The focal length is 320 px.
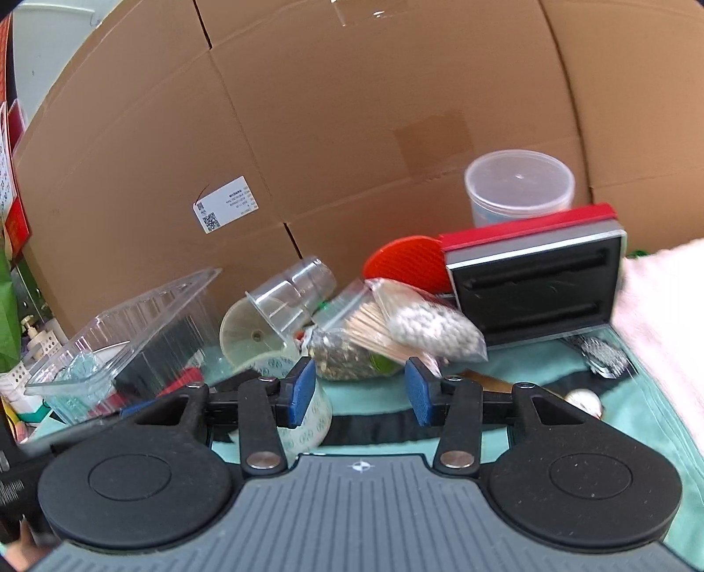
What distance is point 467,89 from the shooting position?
0.856ft

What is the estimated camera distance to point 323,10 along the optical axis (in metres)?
0.23

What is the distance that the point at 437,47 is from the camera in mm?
244

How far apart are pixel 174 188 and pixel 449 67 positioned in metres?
0.33

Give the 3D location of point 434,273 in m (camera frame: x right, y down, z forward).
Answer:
(0.064, -0.010, 0.286)

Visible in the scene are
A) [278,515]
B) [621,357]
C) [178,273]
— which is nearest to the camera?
[278,515]

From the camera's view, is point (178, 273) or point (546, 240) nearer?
point (546, 240)

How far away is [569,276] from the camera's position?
0.666ft

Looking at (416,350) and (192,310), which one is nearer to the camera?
(416,350)

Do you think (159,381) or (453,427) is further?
(159,381)

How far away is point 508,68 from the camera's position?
0.804 feet

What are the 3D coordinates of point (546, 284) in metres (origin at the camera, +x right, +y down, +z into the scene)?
(0.132, 0.000, 0.211)

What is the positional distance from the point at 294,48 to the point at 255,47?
0.136ft

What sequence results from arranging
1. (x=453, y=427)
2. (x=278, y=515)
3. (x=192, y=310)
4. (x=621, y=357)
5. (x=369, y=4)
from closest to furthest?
(x=278, y=515) < (x=453, y=427) < (x=621, y=357) < (x=369, y=4) < (x=192, y=310)

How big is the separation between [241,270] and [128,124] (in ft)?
0.80

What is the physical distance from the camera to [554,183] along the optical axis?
22.0 centimetres

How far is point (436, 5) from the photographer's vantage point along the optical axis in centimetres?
22.1

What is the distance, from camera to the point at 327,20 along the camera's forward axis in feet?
0.78

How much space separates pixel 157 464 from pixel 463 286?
212 millimetres

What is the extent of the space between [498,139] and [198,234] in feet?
1.15

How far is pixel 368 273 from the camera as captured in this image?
29.5 centimetres

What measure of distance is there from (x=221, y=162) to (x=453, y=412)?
337mm

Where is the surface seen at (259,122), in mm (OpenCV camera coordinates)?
(-103, -162, 292)
